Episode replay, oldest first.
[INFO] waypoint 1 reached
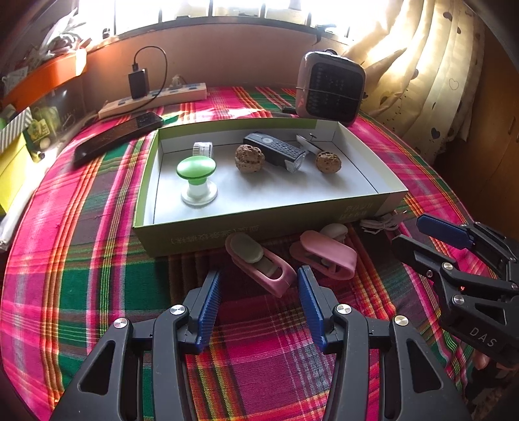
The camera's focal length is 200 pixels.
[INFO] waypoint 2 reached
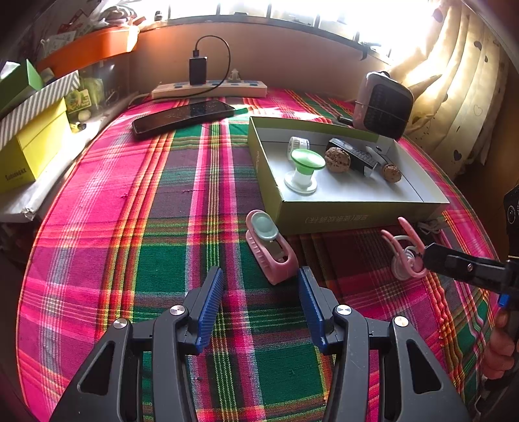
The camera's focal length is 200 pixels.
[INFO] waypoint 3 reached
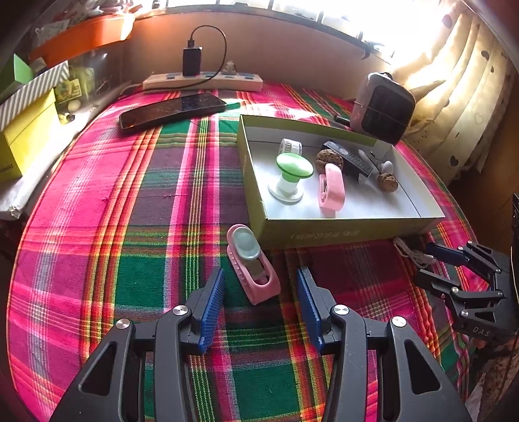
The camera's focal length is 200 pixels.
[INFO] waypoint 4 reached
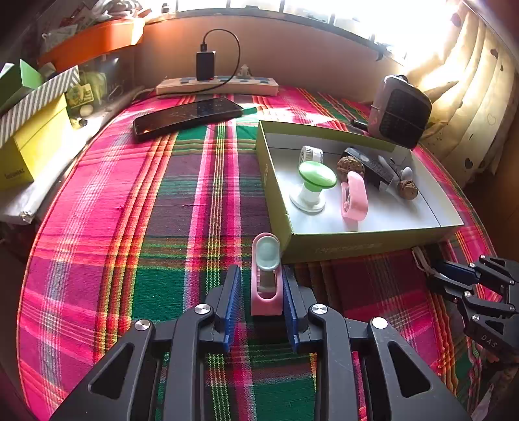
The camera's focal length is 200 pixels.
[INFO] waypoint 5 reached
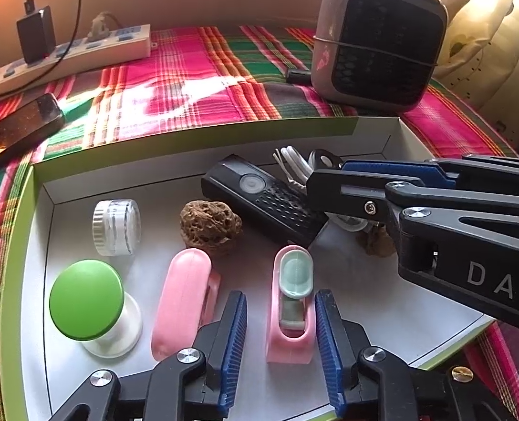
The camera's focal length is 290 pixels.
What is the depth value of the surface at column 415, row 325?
~5.1 inches
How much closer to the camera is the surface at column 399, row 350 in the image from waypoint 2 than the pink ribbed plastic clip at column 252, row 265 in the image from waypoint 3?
2.8 inches
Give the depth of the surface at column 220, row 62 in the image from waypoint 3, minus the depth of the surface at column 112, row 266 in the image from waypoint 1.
11.1 inches
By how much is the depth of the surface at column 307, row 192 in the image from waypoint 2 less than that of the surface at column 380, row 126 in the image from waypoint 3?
4.1 inches
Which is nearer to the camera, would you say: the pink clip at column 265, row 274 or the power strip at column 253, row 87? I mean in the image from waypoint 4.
The pink clip
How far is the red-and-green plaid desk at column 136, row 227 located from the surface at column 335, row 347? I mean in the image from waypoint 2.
~6.3 inches
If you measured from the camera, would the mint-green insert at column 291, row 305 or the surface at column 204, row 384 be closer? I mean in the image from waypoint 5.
The surface at column 204, row 384
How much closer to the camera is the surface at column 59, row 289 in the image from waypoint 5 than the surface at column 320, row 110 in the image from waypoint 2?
11.6 inches
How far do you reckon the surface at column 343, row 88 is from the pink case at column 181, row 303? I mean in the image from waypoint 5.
~8.7 inches
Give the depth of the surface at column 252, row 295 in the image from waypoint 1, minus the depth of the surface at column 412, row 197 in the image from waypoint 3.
-3.9 inches
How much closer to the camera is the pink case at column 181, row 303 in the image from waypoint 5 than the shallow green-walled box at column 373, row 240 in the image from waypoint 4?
0.8 inches
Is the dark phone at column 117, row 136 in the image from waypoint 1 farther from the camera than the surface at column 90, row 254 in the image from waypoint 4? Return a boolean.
True
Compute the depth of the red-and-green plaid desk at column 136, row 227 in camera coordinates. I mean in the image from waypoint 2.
~5.6 inches
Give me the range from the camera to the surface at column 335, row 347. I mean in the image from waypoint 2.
~2.5 inches
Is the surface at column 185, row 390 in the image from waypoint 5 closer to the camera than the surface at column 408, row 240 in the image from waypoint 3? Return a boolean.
True
